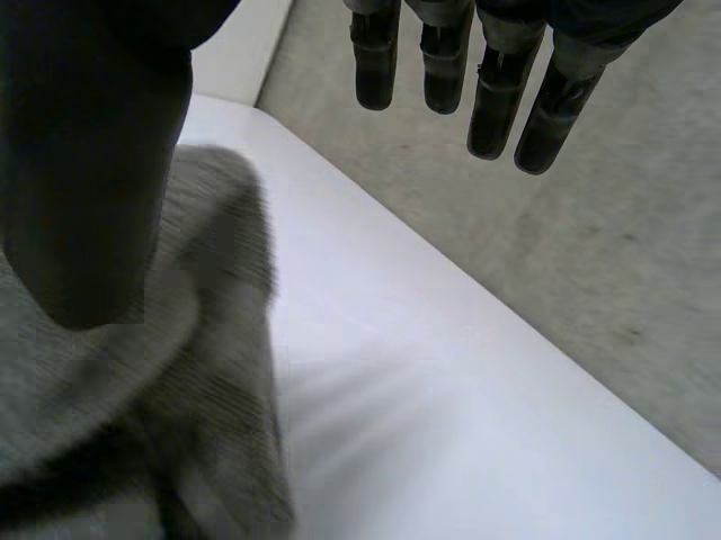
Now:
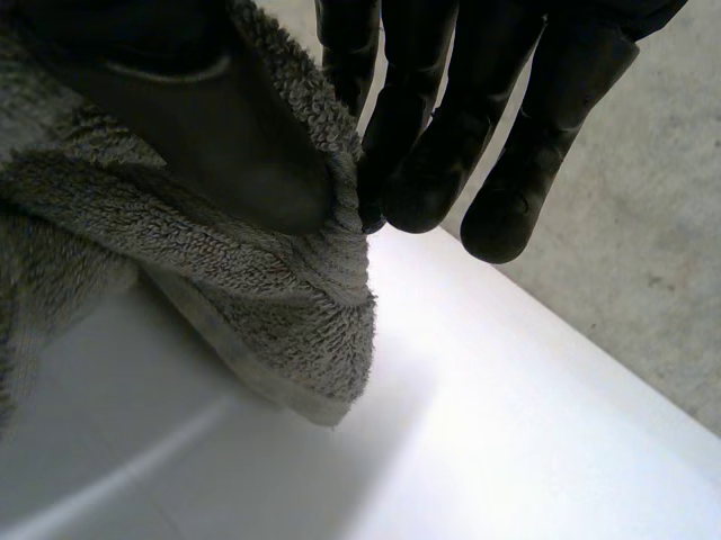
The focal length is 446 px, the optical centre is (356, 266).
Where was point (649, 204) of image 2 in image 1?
out of view
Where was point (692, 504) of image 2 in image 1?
out of view
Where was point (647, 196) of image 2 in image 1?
out of view
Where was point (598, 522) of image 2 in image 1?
out of view
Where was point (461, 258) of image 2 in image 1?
[584, 393]
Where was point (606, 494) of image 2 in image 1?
out of view
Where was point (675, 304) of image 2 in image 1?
out of view
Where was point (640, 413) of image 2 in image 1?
out of view
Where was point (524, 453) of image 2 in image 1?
out of view
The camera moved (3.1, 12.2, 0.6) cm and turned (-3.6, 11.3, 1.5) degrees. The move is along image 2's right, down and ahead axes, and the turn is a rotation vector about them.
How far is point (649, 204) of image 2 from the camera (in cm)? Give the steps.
Same point in image 1: out of view, so can't triangulate
Depth ≈ 52.4 cm
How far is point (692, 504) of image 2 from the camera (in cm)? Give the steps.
Same point in image 1: out of view, so can't triangulate
Depth ≈ 37.7 cm
